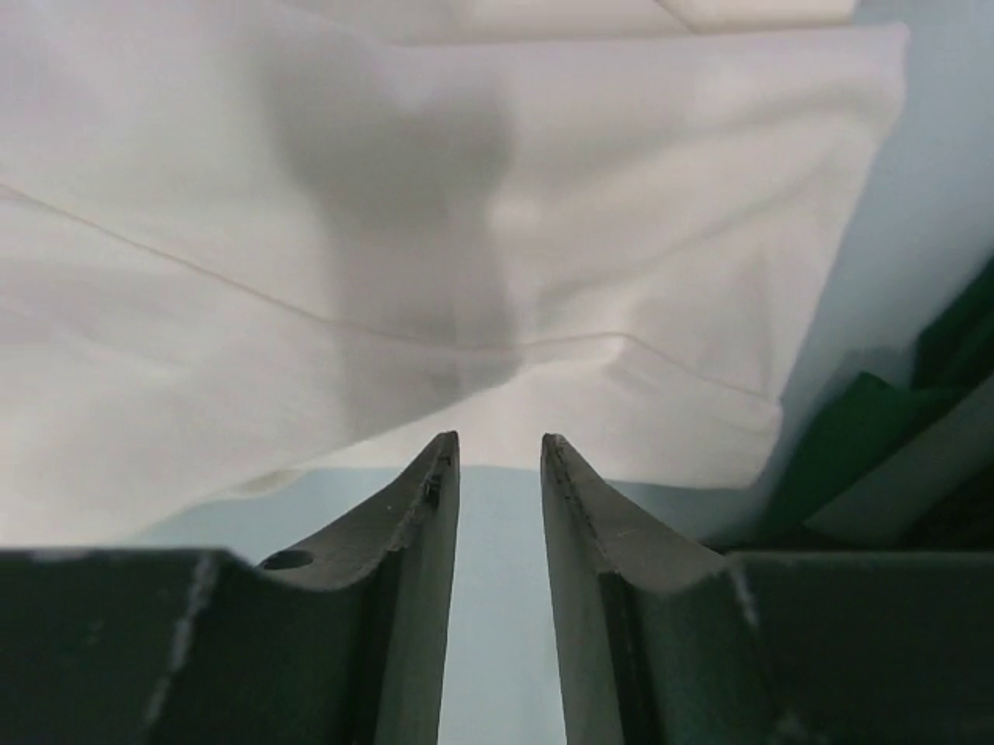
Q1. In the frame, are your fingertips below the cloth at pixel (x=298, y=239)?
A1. Yes.

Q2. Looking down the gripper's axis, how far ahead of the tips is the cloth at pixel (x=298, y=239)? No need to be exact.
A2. Roughly 4cm.

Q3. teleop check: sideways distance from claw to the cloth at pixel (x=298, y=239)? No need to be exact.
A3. Left by 5cm.

